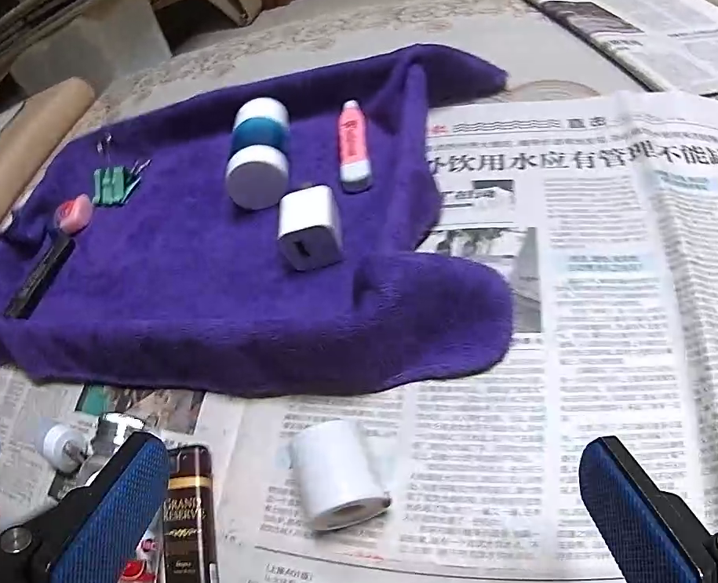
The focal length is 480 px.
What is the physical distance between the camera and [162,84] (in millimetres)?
499

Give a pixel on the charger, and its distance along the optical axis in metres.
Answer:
(309, 227), 0.219 metres

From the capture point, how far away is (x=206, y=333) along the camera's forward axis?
0.189 meters

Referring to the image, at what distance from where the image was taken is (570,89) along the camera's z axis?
0.286 metres

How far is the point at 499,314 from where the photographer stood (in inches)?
7.42

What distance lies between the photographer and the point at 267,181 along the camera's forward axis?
263mm

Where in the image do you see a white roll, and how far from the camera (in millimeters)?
(337, 482), 148 millimeters

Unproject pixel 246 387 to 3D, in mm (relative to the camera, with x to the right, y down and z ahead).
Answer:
(-49, 41, 204)

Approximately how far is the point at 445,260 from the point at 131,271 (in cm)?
20.2

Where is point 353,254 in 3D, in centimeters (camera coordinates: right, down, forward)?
(-0.3, -1.8, 23.5)

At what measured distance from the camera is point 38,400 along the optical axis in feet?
0.804

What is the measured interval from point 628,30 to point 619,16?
0.033m

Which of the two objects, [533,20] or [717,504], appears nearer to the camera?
[717,504]

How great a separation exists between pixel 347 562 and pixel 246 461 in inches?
2.41

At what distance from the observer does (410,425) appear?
0.597 ft

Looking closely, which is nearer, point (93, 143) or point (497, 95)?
point (497, 95)

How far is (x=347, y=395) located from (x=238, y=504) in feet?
0.212

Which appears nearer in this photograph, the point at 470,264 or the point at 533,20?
the point at 470,264

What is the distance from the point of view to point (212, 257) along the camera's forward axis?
0.266 meters
